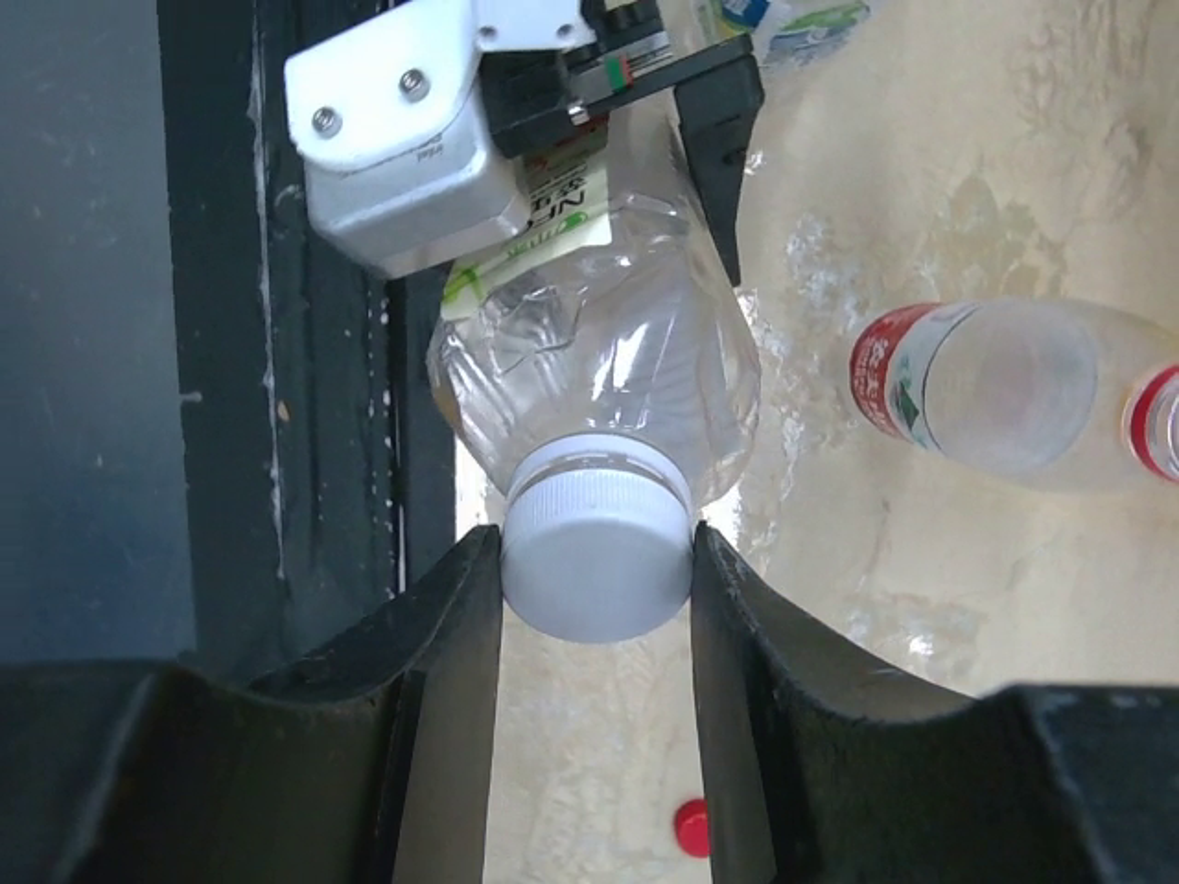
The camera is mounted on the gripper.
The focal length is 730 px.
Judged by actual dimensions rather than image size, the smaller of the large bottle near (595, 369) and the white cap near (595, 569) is the white cap.
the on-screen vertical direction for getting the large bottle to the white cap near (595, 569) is down
